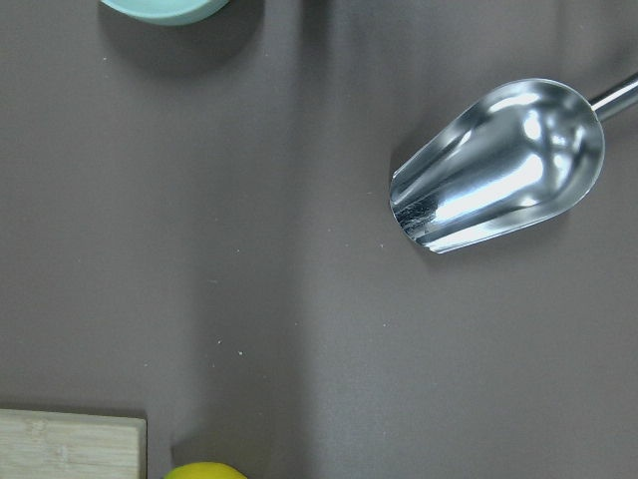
pixel (354, 464) distance to camera (centimetres) = 36.9
pixel (204, 455) distance to camera (centimetres) = 37.6
pixel (471, 421) distance to camera (centimetres) = 36.2
pixel (113, 108) distance to camera (centimetres) = 37.2
pixel (589, 44) distance to camera (centimetres) = 34.8
